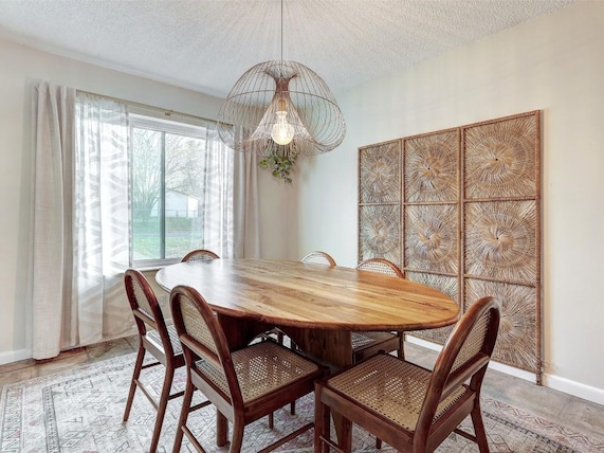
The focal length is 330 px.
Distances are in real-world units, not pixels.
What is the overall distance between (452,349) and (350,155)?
108 inches

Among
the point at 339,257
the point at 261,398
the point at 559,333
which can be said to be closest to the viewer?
the point at 261,398

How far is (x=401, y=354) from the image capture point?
1827 millimetres

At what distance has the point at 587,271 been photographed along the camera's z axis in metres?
2.05

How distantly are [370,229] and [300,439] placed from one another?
2005 mm

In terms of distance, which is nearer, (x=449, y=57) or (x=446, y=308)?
(x=446, y=308)

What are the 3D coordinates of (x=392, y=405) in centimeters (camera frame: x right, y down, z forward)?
(30, 60, 110)

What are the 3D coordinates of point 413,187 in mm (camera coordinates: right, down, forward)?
(969, -338, 2873)

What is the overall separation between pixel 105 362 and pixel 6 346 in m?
0.76

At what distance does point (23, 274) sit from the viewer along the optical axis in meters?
2.54

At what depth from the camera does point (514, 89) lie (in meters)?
2.33

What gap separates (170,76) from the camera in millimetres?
3083

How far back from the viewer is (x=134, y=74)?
3.00 metres

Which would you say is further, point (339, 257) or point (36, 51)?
point (339, 257)

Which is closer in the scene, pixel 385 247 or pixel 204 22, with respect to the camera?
pixel 204 22

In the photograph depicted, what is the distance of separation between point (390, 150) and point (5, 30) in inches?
122

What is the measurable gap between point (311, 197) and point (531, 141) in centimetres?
222

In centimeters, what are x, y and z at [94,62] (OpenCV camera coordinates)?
(-177, -139, 278)

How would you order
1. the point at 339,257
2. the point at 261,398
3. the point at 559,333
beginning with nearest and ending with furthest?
the point at 261,398 < the point at 559,333 < the point at 339,257

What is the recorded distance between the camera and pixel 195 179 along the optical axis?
3481 millimetres

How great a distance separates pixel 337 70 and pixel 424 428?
112 inches

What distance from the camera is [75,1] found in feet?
6.60

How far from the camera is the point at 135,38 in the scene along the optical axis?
7.97 ft
